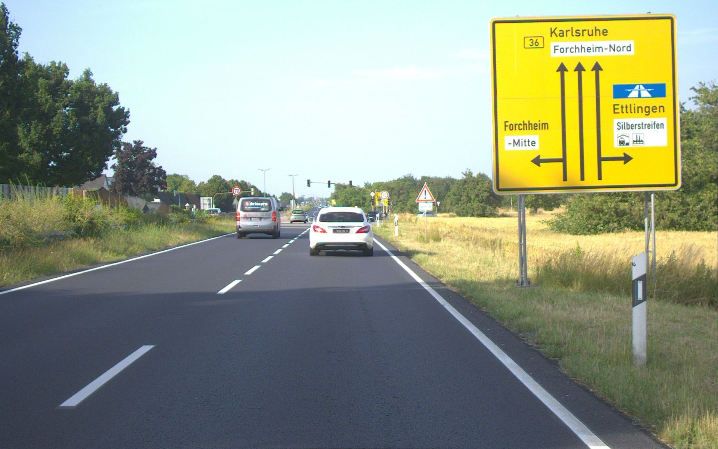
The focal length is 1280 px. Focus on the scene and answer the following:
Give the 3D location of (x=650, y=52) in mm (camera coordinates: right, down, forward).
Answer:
(5438, -3087, 23742)

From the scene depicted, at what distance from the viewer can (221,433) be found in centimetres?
847

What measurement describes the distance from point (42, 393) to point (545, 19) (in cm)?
1570

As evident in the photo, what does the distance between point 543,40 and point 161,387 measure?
1485 cm

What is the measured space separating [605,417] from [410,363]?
131 inches

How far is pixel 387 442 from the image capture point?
830 centimetres

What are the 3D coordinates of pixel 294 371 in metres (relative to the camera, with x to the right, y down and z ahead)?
(-0.56, 1.36, 11.58)

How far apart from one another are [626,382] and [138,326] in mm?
7125

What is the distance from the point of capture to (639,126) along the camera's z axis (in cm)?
2377

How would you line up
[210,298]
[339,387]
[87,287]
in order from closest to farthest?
[339,387], [210,298], [87,287]

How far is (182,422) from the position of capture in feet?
29.0

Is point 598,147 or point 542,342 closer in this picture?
point 542,342

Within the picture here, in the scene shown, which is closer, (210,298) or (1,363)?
(1,363)

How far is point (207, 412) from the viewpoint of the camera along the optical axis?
927cm

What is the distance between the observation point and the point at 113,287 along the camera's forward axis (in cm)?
2271

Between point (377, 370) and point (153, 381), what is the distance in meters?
2.03

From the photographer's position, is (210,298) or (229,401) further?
(210,298)

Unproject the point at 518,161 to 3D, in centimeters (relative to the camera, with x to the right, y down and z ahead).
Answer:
(299, -108, 2376)

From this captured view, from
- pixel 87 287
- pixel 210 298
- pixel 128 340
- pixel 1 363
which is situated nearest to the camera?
pixel 1 363

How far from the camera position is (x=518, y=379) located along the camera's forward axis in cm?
1103

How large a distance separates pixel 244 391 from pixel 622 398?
9.74 ft

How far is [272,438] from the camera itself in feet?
27.1

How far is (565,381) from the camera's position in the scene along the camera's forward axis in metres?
11.0
